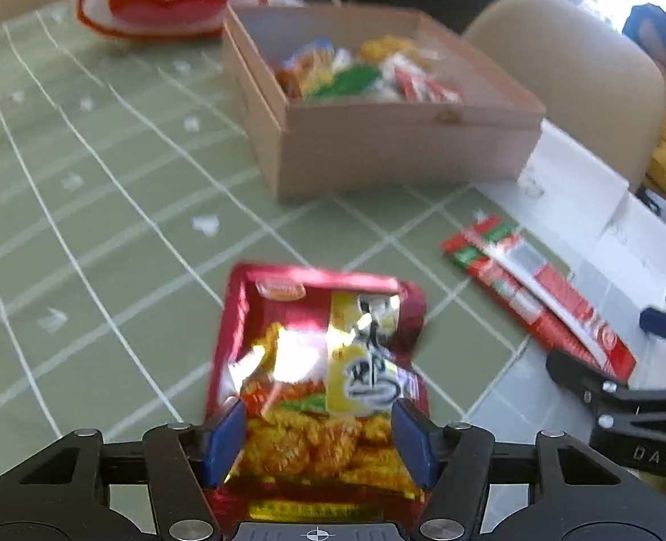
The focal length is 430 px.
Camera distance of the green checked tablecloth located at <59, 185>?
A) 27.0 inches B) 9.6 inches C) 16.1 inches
B)
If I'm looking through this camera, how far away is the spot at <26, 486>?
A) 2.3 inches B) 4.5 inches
A)
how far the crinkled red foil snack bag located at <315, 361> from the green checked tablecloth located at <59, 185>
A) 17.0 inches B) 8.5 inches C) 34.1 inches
B)
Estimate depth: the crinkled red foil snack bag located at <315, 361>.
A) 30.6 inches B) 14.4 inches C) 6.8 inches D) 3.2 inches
C)
